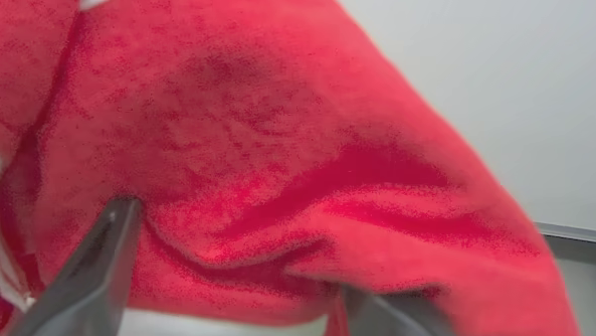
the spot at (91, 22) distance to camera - 7.8 cm
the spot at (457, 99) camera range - 64.2 cm
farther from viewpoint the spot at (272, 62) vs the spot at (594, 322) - The spot at (594, 322)
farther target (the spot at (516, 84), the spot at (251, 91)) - The spot at (516, 84)
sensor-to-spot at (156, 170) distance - 9.0 cm
